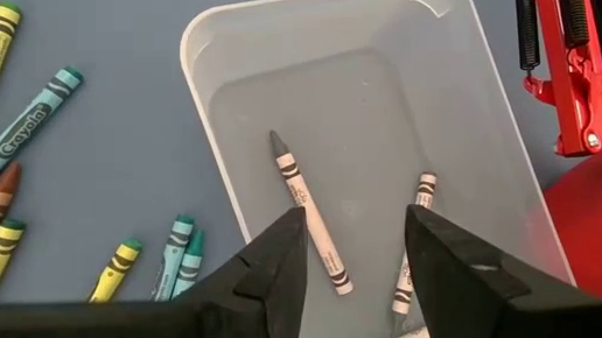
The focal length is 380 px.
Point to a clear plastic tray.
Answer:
[198, 37]

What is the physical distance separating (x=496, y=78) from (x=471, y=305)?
0.401 ft

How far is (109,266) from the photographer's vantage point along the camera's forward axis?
0.174 meters

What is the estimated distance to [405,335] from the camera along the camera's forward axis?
0.666 feet

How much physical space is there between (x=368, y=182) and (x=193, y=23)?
0.406 ft

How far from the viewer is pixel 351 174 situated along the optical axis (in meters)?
0.211

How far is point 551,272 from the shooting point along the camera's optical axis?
16.6cm

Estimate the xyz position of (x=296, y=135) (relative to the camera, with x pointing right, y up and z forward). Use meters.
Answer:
(-0.002, 0.018, 0.206)

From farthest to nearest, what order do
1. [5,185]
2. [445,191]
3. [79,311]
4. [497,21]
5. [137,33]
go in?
[497,21] → [445,191] → [137,33] → [5,185] → [79,311]

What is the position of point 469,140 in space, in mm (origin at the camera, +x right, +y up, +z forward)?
(84, 14, 185)

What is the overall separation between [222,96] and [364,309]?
135 millimetres

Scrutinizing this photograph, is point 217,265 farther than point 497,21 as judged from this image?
No

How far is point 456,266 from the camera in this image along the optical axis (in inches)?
2.90

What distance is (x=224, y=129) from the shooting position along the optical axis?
7.77 inches

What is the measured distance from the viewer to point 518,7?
7.84 inches

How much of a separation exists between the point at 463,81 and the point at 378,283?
114 mm

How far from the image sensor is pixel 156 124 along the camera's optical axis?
0.191 m
